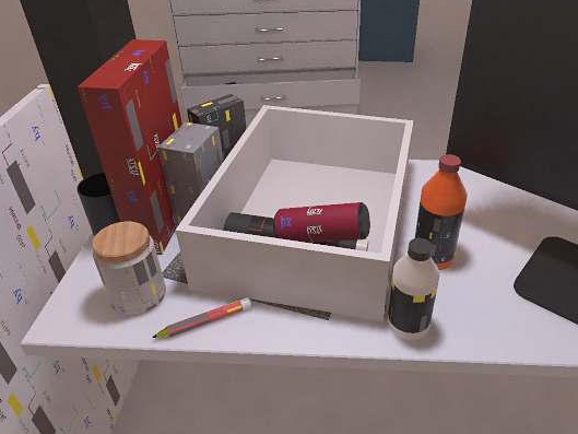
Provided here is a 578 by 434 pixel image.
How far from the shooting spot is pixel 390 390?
1.443m

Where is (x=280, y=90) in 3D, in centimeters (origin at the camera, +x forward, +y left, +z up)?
(248.8, 4.0, 62.6)

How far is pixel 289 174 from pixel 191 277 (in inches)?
13.53

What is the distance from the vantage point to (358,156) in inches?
39.96

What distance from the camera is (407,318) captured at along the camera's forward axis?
670mm

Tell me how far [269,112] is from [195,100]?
1.587 meters

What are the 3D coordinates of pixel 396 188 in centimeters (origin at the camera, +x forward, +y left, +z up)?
(77.5, -16.8, 4.5)

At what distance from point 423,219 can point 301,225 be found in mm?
193

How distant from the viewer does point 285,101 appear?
8.287 feet

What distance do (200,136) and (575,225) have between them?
67.5 cm

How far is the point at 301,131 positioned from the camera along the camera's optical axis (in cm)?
101.7

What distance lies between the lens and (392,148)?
0.981m

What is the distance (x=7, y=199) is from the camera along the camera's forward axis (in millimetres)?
952

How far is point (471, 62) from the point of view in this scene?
2.294 feet
